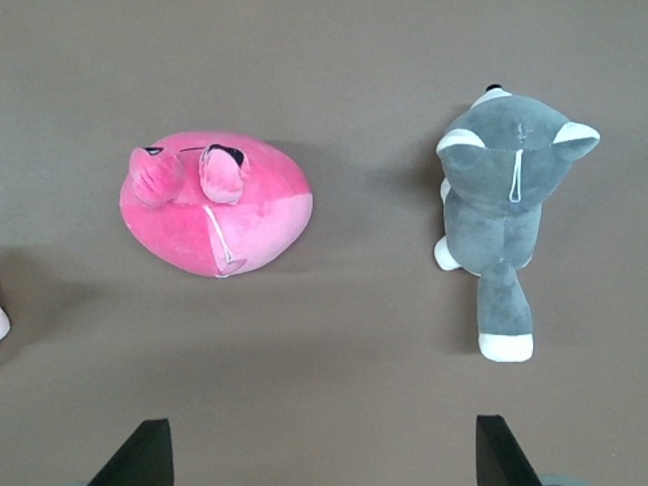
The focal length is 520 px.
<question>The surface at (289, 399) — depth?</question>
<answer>25.0 in</answer>
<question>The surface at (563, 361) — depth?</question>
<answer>23.7 in</answer>
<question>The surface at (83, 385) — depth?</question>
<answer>25.7 in</answer>
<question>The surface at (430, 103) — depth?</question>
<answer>23.3 in</answer>
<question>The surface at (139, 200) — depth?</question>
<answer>17.7 in</answer>
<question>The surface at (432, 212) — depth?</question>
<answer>23.7 in</answer>
